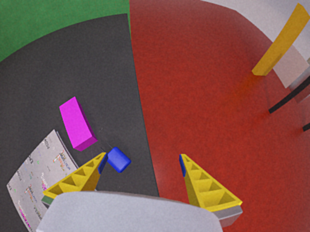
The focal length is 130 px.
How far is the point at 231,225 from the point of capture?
0.647m

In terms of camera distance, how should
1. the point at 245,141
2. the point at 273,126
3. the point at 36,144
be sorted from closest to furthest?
the point at 36,144, the point at 245,141, the point at 273,126

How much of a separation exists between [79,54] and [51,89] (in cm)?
12.1

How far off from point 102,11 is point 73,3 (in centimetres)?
12.6

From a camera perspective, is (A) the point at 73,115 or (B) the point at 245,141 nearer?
(A) the point at 73,115

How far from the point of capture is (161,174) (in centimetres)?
83.1

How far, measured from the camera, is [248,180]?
814 millimetres

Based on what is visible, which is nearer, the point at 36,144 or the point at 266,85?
the point at 36,144

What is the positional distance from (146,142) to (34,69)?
39.7 cm

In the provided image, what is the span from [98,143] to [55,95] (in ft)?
0.501

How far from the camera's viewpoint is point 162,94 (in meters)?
1.109

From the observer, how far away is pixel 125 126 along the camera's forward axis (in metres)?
0.201

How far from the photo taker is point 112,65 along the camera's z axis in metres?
0.256

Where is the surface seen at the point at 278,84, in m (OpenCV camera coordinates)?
(2.072, -0.532, 1.422)

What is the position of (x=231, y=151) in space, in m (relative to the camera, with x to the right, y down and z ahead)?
(0.638, 0.295, 0.925)

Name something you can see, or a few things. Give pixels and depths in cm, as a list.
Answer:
- block [77, 125]: 16.9 cm
- book [40, 178]: 13.6 cm
- plug [117, 159]: 16.0 cm

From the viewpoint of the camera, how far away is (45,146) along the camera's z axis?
6.35 inches

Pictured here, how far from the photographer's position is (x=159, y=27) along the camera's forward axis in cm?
163.9
